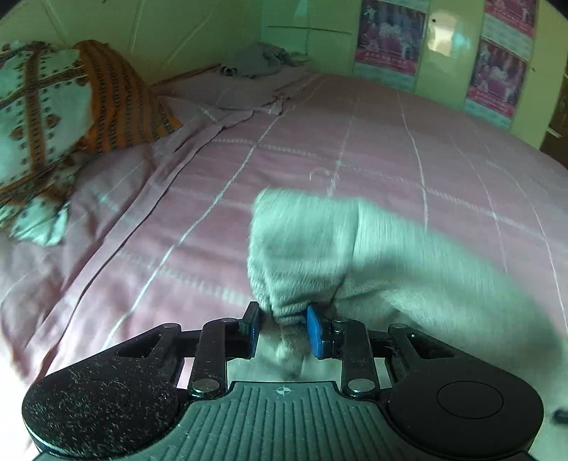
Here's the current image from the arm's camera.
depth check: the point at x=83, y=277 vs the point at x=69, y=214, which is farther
The point at x=69, y=214.
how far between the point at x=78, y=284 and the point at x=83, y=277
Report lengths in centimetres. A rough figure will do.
1 centimeter.
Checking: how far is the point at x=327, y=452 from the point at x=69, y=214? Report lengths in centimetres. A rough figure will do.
39 centimeters.
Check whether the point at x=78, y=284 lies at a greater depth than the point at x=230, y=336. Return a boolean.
True
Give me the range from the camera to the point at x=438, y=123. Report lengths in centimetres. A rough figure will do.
58 centimeters.
